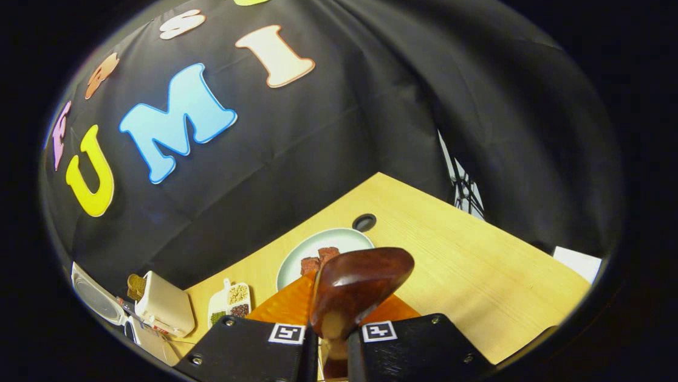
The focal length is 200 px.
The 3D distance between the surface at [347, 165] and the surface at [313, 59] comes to 0.418 m.
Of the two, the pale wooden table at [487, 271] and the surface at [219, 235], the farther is the surface at [219, 235].
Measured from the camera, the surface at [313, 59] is 0.490 m away.
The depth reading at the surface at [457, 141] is 0.527 m.
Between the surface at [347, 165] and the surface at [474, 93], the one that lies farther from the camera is the surface at [347, 165].
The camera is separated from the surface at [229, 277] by 0.435 m.
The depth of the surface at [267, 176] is 0.555 m.
